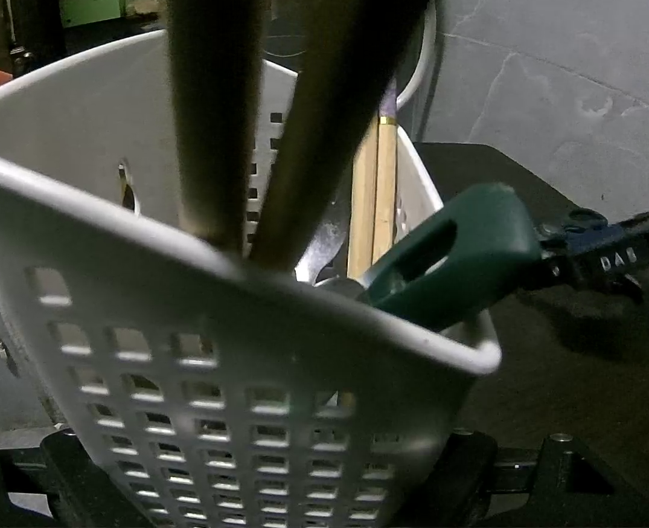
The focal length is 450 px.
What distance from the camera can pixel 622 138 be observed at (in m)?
0.389

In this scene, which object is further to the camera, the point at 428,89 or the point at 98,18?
the point at 98,18

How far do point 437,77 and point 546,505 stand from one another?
2.492 ft

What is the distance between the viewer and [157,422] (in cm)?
7.8

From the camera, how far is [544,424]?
0.217 meters

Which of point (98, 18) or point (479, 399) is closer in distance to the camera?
point (479, 399)

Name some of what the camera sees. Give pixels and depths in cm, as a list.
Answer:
- white perforated utensil holder (168, 284): 5.8 cm

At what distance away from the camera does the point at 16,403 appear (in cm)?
93.0

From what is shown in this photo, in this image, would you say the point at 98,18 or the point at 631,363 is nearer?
the point at 631,363

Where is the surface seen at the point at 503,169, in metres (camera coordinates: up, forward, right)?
(0.119, 0.526, 0.223)

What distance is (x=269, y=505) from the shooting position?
3.61 inches

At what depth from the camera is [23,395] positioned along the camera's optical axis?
922 millimetres

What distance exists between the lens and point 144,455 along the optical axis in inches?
3.19

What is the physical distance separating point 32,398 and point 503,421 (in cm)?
112.7

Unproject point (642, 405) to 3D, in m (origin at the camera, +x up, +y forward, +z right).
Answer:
(-0.082, 0.227, 0.205)

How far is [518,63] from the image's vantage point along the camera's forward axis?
1.705 ft

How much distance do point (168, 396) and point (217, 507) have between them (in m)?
0.039

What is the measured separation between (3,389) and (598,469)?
47.60 inches
